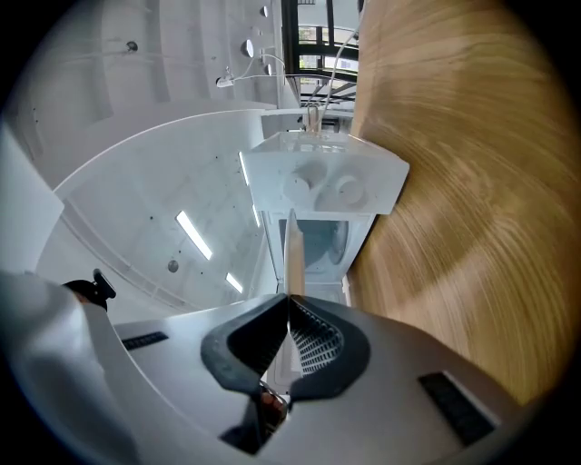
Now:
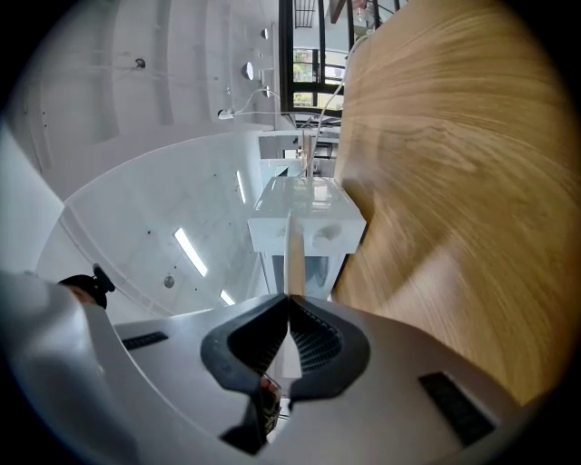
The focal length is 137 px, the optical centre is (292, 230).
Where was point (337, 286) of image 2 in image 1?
[357, 263]
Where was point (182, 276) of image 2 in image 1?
[187, 260]
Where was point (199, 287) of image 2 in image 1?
[204, 270]
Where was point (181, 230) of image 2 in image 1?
[183, 213]
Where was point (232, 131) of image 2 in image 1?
[233, 109]
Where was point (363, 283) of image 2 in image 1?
[399, 254]
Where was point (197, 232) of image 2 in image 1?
[200, 215]
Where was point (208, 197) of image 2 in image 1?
[210, 180]
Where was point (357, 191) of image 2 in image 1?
[385, 139]
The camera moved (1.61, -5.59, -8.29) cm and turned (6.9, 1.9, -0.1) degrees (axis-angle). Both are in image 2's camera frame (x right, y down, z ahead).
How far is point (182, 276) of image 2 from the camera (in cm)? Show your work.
Match in image 1: (187, 260)
Lens distortion: too large to triangulate
Depth by eye: about 274.2 cm
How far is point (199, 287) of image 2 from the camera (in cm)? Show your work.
Match in image 1: (204, 270)
Lens distortion: too large to triangulate
Depth by eye: about 330.1 cm
